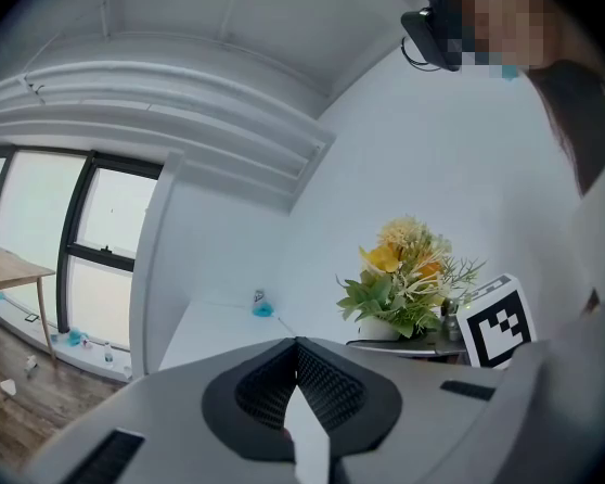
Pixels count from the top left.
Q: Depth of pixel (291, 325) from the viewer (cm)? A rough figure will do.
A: approx. 85 cm
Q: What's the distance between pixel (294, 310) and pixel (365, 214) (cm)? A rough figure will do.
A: approx. 63 cm
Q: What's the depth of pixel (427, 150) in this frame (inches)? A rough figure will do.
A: approx. 17 in
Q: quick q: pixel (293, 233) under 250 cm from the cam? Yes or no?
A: yes
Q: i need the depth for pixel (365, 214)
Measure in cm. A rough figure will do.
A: approx. 62 cm
